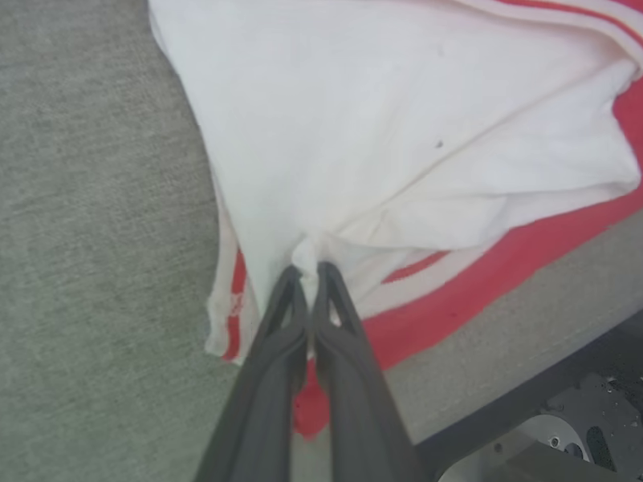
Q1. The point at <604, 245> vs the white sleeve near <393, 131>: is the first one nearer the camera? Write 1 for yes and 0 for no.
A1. 0

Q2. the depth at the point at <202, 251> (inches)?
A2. Estimated at 4.6 in.

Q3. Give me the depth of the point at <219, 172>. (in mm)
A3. About 116 mm.

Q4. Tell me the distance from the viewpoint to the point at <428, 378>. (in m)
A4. 0.149 m, roughly.

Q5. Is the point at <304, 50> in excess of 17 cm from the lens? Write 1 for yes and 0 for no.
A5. 0

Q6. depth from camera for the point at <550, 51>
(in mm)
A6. Looks like 136 mm.

